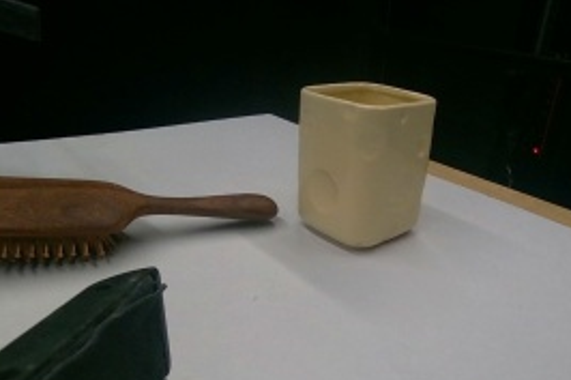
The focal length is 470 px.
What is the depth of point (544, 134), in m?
2.029
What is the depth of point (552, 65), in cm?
109.6
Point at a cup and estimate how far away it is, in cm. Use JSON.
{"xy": [363, 159], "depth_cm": 32.2}
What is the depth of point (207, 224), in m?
0.383
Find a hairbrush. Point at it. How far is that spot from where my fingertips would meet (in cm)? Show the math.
Where the fingertips would meet: pixel (386, 280), depth ≈ 11.2 cm
Hairbrush: pixel (33, 217), depth ≈ 29.6 cm
Forward = object depth − fingertip depth = 29.6 − 11.2 = 18.4 cm
Right of the fingertips ≈ -21.1 cm
Down from the fingertips ≈ -2.9 cm
Distance = √(forward² + right² + down²) = √(18.4² + (-21.1)² + (-2.9)²) = 28.1 cm
